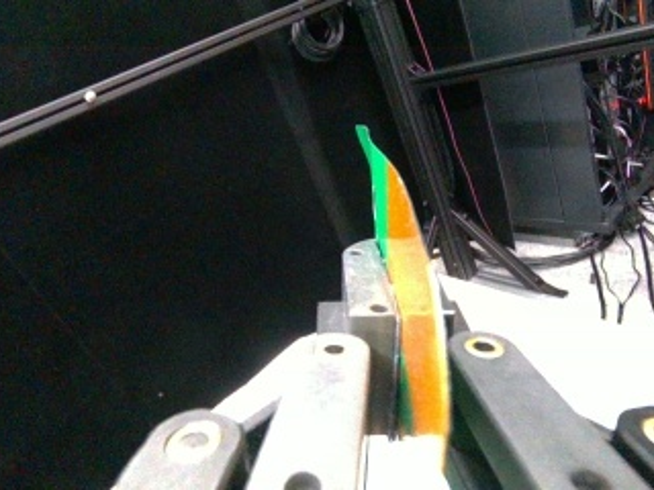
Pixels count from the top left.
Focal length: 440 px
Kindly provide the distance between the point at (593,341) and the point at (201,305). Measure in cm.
99.1 cm
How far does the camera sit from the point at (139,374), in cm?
112.1 cm
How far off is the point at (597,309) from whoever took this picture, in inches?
50.2 in
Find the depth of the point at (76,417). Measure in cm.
105.0 cm
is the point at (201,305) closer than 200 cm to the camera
yes
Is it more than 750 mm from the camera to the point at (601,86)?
yes
